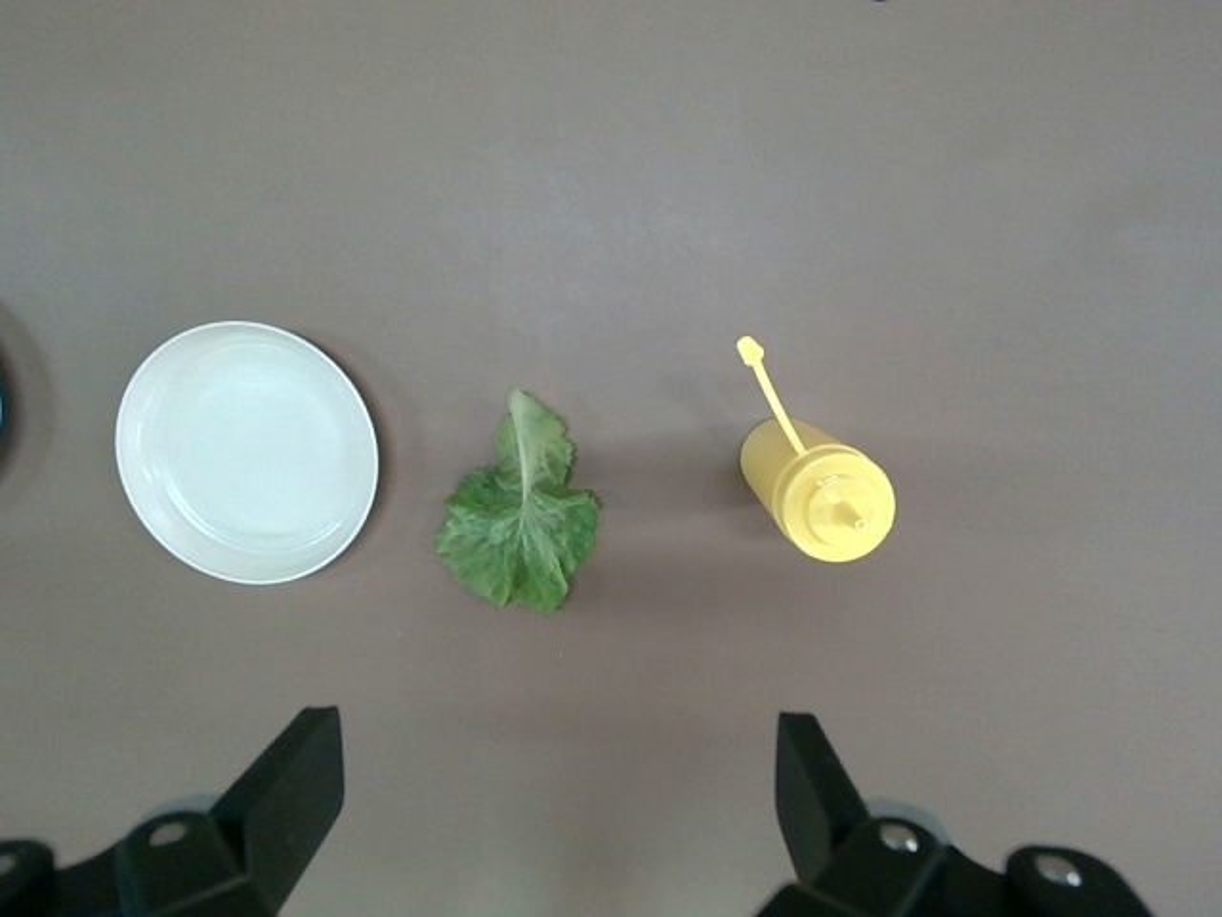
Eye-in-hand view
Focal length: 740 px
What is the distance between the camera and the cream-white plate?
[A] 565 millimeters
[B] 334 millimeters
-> A
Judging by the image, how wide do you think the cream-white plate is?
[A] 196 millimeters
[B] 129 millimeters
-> A
